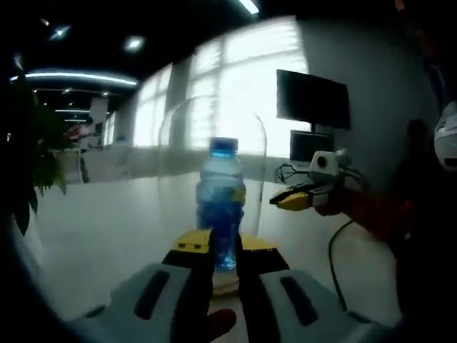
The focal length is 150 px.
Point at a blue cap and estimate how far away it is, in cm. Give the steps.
Position in the image: (219, 143)
Edges: (210, 144), (237, 144)
Apparent span = 237 - 210 = 27 px
True span ≈ 3.5 cm
Distance from the camera = focal length · true span / apparent span = 150 · 3.5 / 27 = 19.4 cm
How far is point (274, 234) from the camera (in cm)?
34.8
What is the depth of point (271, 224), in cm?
40.8
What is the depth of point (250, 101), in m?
1.578
